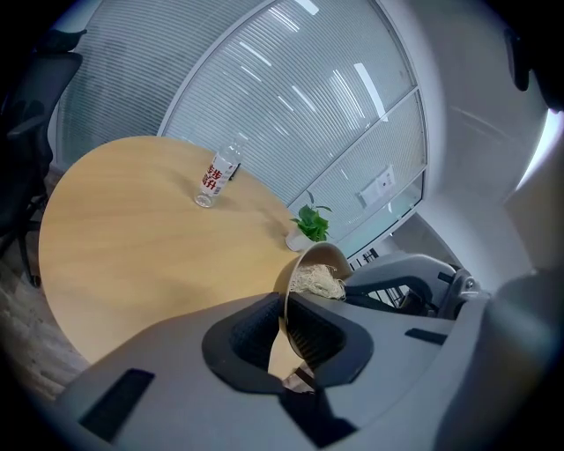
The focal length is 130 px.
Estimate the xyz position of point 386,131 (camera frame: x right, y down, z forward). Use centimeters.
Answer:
(87.1, -77.9, 79.5)

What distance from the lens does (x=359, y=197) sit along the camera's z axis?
48.64 inches

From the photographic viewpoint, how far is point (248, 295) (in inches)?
11.08

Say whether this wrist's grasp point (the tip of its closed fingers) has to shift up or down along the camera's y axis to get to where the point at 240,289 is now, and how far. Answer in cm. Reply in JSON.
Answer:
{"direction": "down", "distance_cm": 9.2}

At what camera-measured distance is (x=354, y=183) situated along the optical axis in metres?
1.11

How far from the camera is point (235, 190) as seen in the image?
0.56 metres

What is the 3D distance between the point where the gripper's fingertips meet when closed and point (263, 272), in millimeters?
269

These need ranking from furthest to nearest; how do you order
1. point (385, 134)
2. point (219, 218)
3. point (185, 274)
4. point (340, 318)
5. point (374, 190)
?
1. point (374, 190)
2. point (385, 134)
3. point (219, 218)
4. point (185, 274)
5. point (340, 318)

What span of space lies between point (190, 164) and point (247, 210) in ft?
1.01

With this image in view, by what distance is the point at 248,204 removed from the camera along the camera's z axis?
553 mm

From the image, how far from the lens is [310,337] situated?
0.07 metres

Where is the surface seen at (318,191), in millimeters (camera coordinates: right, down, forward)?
(319, -291, 1099)

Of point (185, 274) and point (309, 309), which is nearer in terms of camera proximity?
point (309, 309)

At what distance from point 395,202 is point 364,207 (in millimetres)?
544

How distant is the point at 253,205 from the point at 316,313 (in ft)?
1.78

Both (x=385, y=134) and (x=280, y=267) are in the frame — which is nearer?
(x=280, y=267)

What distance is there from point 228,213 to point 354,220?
58.04 inches

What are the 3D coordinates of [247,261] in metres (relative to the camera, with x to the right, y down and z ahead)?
(-0.093, 0.097, 0.350)

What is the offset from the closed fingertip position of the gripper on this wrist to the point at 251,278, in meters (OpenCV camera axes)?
(-0.083, 0.082, 0.210)

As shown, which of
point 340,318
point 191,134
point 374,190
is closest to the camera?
point 340,318

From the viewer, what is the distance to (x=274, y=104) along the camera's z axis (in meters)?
0.61

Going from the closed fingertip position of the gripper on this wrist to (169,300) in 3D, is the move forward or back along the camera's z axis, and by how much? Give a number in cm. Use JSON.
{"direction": "forward", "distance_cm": 5.7}

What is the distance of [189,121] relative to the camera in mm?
545

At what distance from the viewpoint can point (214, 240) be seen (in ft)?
1.05

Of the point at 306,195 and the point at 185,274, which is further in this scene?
the point at 306,195

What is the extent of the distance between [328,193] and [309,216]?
2.380 feet

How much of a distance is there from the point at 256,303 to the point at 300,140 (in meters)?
0.95
